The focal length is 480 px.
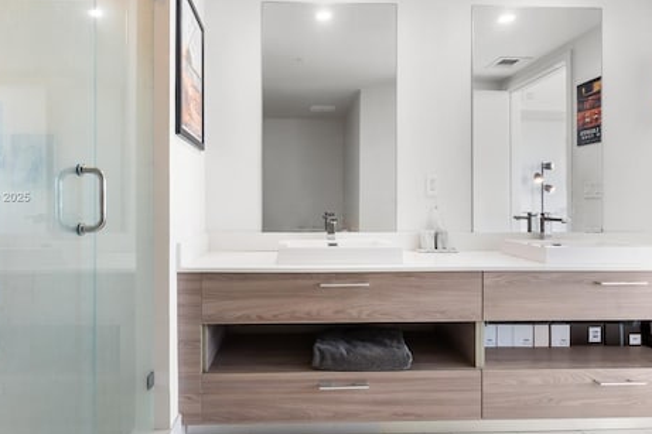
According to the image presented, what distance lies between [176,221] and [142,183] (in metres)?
0.23

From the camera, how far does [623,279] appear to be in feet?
6.77

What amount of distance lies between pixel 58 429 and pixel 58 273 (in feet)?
1.32

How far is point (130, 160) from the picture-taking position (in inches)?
64.0

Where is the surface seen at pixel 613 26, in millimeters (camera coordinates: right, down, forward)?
(1566, -1048, 2662)

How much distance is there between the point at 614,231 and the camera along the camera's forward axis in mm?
2667

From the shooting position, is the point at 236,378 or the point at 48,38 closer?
the point at 48,38

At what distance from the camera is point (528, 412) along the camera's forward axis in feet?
6.74

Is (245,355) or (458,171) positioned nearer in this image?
(245,355)

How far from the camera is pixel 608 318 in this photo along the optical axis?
2059 millimetres

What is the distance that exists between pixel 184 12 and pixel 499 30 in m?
1.67

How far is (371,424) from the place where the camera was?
211cm

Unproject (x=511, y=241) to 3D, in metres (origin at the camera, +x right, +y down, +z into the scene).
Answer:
(0.92, 0.12, 2.45)

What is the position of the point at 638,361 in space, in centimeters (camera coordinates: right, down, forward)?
(137, 63, 220)

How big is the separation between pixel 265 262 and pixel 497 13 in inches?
72.3

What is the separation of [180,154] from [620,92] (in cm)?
236

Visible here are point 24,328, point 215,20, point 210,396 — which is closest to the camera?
point 24,328

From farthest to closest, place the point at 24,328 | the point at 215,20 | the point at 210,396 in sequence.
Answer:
the point at 215,20 → the point at 210,396 → the point at 24,328

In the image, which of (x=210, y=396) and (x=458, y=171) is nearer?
(x=210, y=396)

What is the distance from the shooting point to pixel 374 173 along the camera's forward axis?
2551mm

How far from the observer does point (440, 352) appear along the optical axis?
2.25 meters

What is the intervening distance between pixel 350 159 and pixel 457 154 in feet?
1.96

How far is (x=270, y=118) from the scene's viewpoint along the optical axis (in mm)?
2498
